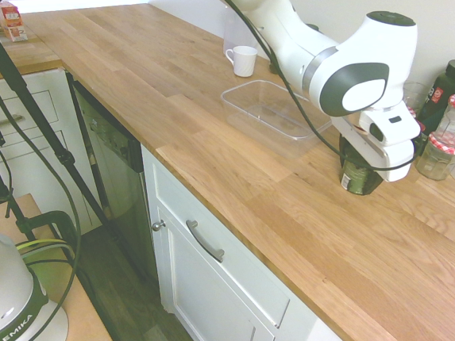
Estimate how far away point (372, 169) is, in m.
0.580
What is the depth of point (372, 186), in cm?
60.6
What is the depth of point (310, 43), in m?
0.467
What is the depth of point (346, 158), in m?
0.676
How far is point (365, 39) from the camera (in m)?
0.422
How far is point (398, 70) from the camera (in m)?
0.447
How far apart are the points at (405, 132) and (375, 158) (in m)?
0.080
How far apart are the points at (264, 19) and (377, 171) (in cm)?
33.5
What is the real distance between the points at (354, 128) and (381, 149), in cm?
7.5
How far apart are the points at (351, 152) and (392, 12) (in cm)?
30.3
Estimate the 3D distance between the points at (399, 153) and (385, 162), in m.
0.034
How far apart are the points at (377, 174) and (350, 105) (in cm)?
19.7
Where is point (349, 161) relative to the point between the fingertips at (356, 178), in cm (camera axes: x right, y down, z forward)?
-0.9, -3.7, 1.9
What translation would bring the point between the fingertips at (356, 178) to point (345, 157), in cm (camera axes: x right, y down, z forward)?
-2.4, -4.6, 0.4
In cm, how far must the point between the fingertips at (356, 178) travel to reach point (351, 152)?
5.7
